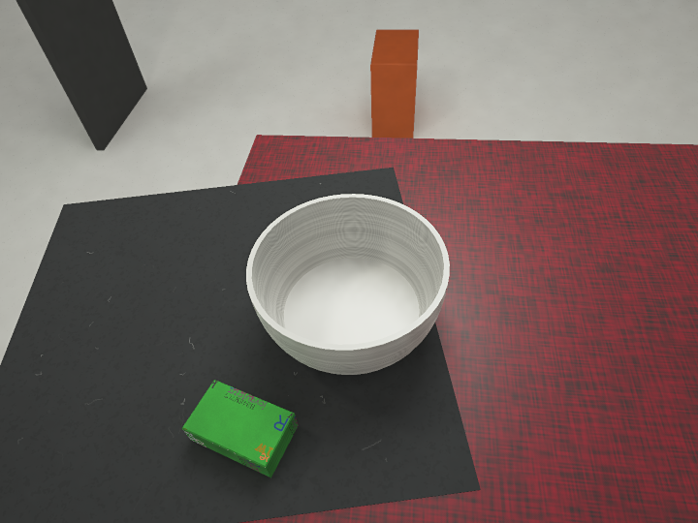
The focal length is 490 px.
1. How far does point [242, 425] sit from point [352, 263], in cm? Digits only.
18
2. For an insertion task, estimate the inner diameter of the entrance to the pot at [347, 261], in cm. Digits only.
15
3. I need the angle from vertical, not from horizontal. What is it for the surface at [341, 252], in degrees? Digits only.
29
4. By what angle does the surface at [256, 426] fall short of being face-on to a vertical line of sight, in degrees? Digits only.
0
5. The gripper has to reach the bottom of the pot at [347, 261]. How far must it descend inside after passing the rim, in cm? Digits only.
6
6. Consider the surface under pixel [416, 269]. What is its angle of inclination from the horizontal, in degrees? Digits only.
67
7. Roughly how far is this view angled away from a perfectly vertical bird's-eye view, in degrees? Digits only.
41
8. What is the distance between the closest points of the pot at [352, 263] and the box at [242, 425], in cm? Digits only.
4
